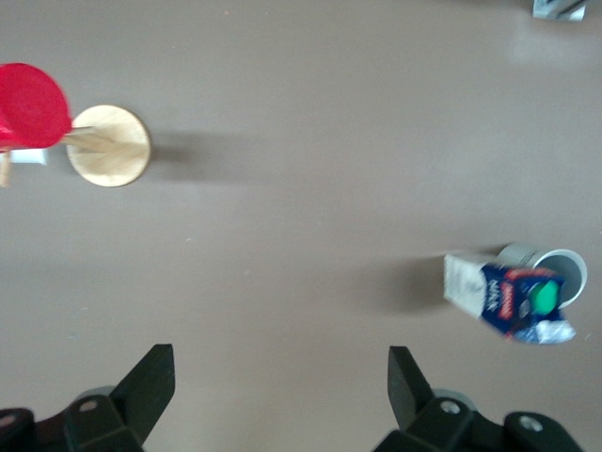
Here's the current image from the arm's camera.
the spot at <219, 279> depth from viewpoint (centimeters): 58.8
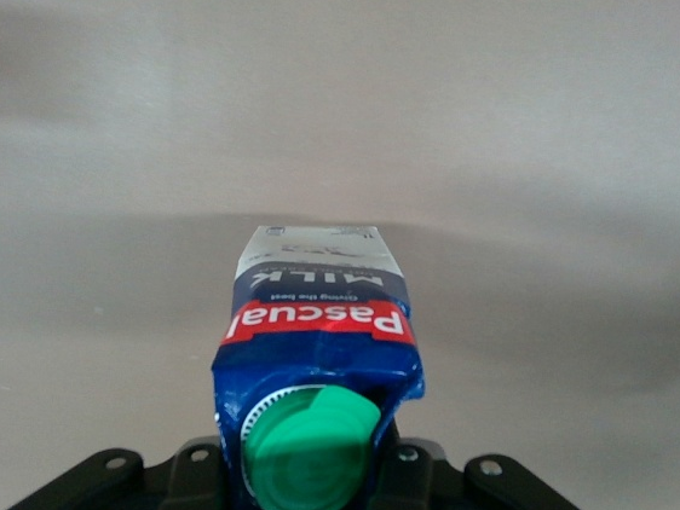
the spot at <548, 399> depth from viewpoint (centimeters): 41.0
